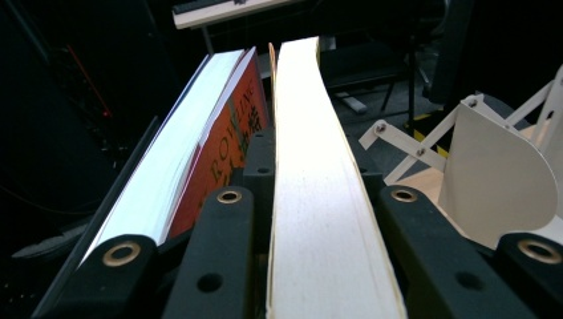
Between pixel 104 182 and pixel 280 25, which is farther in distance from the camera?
pixel 280 25

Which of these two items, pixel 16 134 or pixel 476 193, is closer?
pixel 476 193

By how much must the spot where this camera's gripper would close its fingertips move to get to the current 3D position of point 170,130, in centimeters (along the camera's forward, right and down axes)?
(0.1, -5.3, -1.3)

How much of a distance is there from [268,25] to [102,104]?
1100mm

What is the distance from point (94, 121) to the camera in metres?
1.520

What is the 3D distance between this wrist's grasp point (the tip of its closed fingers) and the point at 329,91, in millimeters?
1186

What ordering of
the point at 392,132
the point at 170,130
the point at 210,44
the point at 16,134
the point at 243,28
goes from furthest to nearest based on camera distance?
the point at 243,28
the point at 210,44
the point at 16,134
the point at 392,132
the point at 170,130

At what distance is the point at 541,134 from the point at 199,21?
47.92 inches

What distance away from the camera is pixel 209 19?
1.207 meters

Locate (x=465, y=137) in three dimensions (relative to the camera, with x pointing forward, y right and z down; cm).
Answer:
(25.3, 16.3, -2.0)

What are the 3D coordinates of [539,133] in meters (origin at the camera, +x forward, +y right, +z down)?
(0.290, 0.262, -0.027)

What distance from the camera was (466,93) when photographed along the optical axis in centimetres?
129.5

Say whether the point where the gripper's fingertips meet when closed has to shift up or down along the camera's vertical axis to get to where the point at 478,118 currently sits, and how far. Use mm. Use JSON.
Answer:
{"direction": "up", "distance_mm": 35}

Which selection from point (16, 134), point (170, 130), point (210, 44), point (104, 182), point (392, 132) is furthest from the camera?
point (210, 44)

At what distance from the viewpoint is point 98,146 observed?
4.214 feet

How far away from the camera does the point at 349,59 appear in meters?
1.378

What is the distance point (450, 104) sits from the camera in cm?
132.3

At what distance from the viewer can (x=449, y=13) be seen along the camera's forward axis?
1160 mm

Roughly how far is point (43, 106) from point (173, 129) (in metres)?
1.348

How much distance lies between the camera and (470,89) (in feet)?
4.202

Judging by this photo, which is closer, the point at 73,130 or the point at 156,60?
the point at 73,130

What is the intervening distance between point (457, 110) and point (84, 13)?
164.6 cm

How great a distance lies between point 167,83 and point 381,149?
3.699 feet

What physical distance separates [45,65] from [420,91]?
1.837m

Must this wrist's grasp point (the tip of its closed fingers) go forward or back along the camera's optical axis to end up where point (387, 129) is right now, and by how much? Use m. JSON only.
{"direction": "forward", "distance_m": 0.134}

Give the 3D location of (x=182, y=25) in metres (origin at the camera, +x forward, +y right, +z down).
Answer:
(1.176, -0.405, -0.549)

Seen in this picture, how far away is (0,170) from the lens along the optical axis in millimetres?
1124
